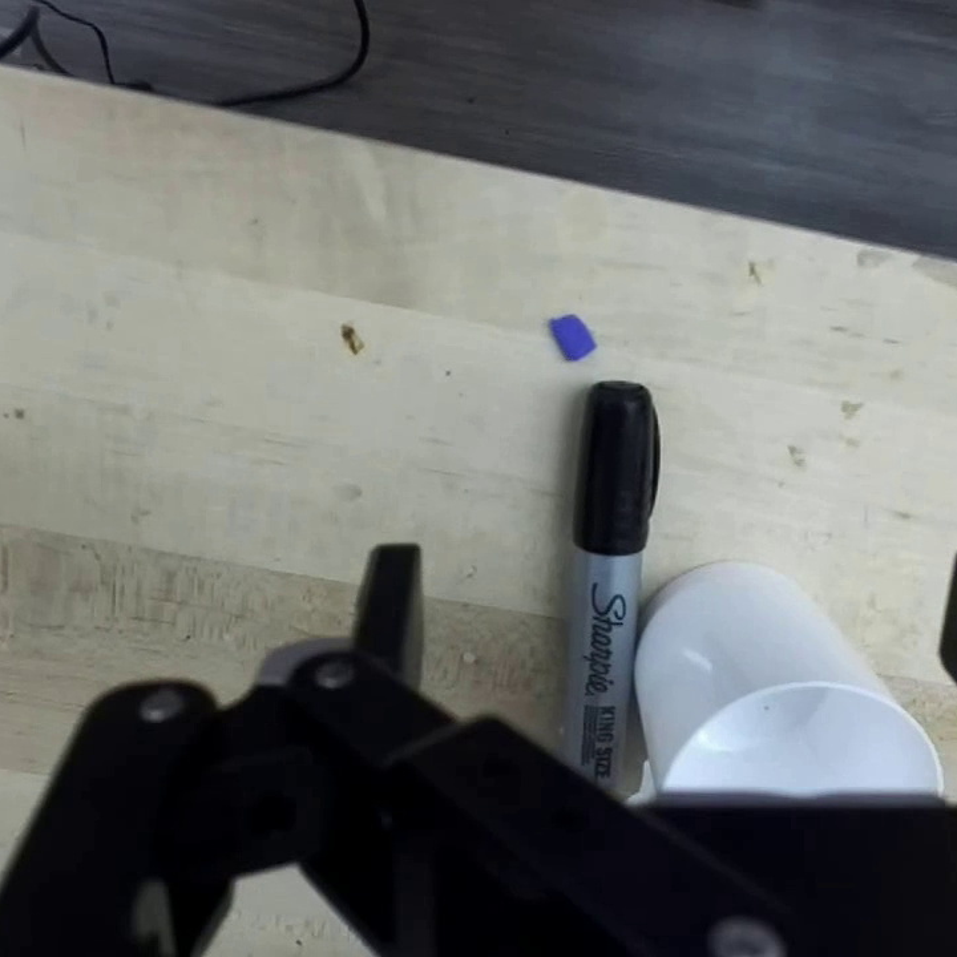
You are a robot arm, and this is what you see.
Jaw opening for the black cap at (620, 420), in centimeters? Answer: Maybe 2.3 cm.
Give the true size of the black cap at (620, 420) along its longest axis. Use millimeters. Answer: I'd put the black cap at (620, 420) at 51 mm.
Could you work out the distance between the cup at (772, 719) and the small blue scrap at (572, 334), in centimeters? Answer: The distance is about 14.4 cm.
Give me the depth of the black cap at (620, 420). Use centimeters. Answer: Maybe 28.0 cm.
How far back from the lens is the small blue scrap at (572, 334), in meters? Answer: Maybe 0.290 m.
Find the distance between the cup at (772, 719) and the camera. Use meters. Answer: 0.322 m, roughly.
